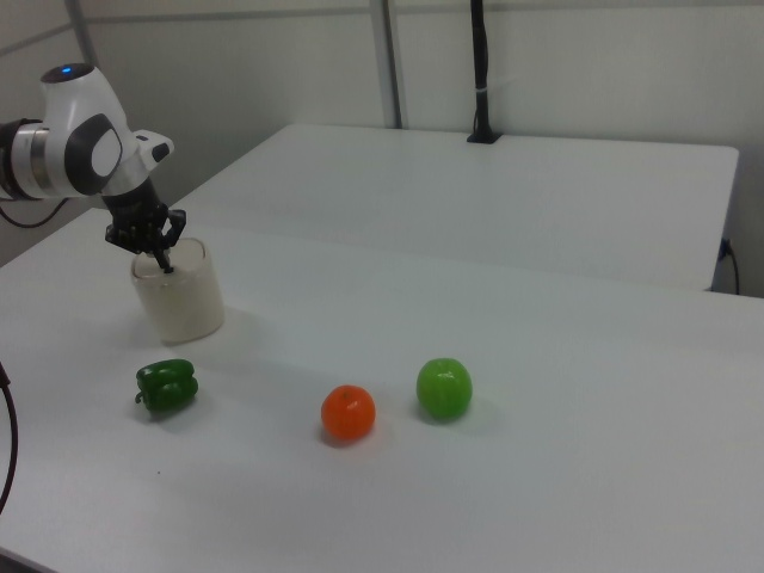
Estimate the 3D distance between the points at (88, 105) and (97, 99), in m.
0.017
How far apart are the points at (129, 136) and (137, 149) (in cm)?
2.3
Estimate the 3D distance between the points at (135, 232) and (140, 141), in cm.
14.4
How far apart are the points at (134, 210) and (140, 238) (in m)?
0.073
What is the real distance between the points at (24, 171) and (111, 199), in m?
0.164
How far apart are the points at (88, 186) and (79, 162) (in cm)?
3.6
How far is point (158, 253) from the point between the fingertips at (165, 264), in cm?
3.2
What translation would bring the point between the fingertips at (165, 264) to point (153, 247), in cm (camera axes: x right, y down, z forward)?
-0.7, -2.6, -4.1
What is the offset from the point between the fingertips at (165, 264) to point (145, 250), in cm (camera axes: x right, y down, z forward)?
-2.1, -2.2, -3.8
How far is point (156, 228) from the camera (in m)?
1.137
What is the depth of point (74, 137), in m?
0.901
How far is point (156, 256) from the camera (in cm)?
117.7
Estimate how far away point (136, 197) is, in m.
1.064
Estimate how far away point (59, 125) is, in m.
0.907
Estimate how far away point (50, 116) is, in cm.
91.3
